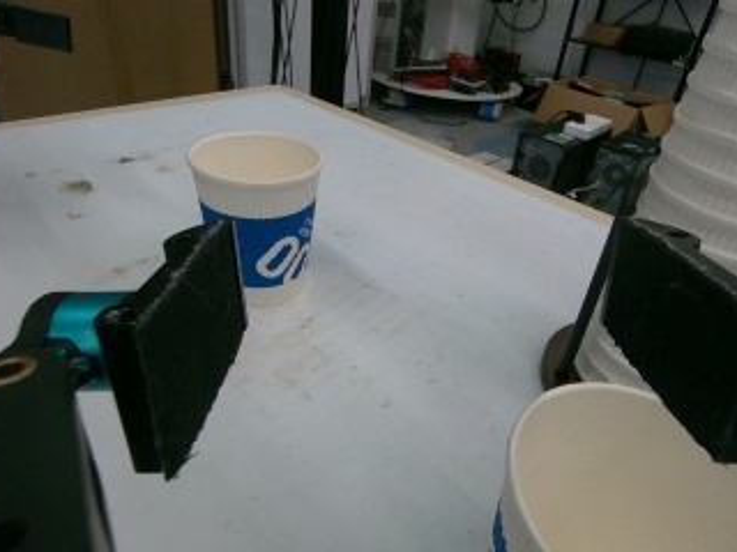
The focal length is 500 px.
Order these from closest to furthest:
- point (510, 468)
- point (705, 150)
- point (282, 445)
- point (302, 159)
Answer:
point (510, 468), point (705, 150), point (282, 445), point (302, 159)

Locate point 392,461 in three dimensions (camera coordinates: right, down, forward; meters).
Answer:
(0.012, 0.088, 0.238)

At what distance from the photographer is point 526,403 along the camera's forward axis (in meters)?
0.274

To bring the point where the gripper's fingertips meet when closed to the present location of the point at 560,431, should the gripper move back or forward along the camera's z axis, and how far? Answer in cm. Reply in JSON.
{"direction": "forward", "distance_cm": 5.2}

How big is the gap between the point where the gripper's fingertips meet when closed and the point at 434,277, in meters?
0.259

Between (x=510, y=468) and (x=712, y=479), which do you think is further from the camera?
(x=712, y=479)

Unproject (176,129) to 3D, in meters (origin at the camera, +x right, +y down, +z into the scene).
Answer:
(-0.218, -0.166, 0.573)

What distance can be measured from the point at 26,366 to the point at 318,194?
0.412 metres

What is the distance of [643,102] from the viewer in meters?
2.517

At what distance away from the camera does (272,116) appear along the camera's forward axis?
25.18 inches

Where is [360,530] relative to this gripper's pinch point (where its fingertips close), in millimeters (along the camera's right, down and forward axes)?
(-16, 100, 97)

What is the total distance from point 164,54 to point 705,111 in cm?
200.1

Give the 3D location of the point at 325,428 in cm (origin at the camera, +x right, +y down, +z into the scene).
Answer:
(-2.1, 7.6, 25.0)

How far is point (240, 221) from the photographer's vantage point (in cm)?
28.0

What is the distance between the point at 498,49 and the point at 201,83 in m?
2.148

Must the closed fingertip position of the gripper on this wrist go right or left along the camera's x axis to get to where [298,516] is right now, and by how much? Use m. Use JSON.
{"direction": "left", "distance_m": 0.042}

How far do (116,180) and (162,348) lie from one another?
17.41 inches

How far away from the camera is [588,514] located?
18.0cm

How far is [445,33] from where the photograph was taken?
2970 millimetres

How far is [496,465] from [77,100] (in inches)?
77.27

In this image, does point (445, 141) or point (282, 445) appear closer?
point (282, 445)

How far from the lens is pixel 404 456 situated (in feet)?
0.788

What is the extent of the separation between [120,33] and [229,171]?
5.791ft

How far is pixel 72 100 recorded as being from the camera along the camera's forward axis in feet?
5.681

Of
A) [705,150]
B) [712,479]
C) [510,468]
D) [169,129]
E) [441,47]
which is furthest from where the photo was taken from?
[441,47]

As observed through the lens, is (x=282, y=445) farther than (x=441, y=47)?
No

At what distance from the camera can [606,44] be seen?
2802 mm
